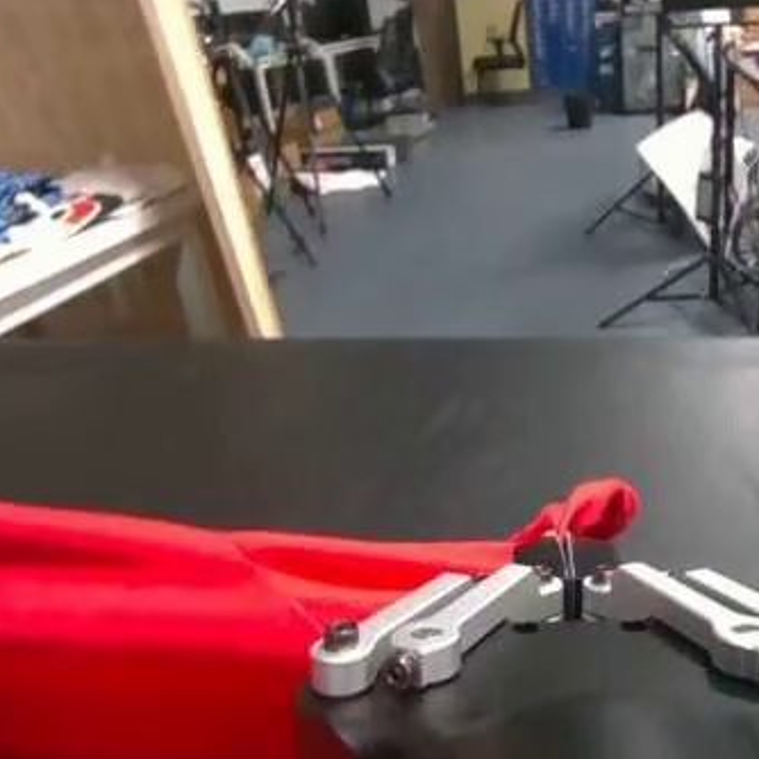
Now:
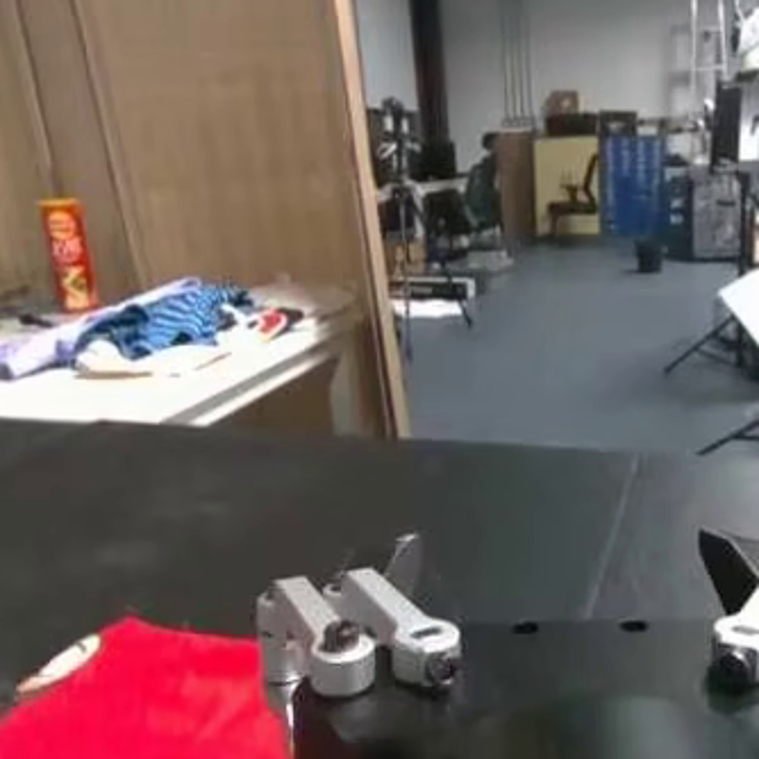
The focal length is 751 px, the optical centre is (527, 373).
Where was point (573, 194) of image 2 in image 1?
[500, 47]
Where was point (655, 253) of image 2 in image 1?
[585, 107]
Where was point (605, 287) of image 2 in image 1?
[532, 147]
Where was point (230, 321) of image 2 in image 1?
[28, 213]
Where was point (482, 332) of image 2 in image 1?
[402, 204]
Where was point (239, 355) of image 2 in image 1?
[40, 251]
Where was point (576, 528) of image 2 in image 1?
[307, 435]
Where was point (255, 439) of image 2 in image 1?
[3, 352]
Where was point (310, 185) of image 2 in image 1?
[135, 48]
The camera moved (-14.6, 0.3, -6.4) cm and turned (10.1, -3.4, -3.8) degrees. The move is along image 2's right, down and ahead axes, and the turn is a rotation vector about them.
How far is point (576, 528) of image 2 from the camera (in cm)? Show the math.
Same point in image 1: (307, 435)
Lens distortion: small
Without the rotation = (307, 435) rotated by (-10.1, 3.4, 3.8) degrees = (341, 556)
Disparity in x = 341 - 576 = -235 px
Pixels from centre = 341 - 527 = -186 px
Depth = (focal length * move right - pixels from centre * move ahead) / disparity = (751 * (-14.6) - (-186) * (-6.4)) / (-235) = (-10964.6 - 1190.4) / (-235) = -12155 / (-235) = 51.7 cm
